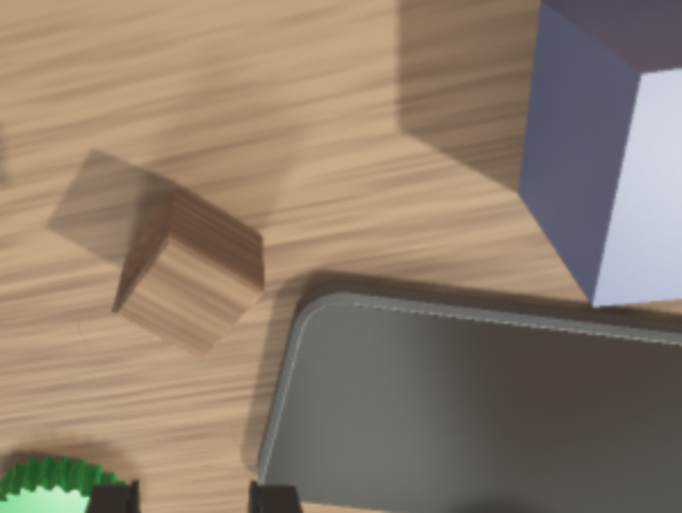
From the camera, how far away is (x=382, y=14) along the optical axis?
0.438 ft

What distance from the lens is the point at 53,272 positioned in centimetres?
15.5

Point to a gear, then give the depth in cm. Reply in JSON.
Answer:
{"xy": [44, 509], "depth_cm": 18.5}

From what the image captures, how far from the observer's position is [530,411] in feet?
0.605

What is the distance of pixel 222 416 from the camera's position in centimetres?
18.7

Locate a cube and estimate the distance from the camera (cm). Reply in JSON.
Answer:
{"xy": [190, 274], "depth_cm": 13.2}

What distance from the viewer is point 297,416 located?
178mm

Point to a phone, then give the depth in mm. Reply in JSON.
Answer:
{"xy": [578, 418], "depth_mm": 187}

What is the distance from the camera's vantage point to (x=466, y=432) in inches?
7.35

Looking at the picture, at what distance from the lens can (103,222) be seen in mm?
149

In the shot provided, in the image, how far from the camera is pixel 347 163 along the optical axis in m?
0.149
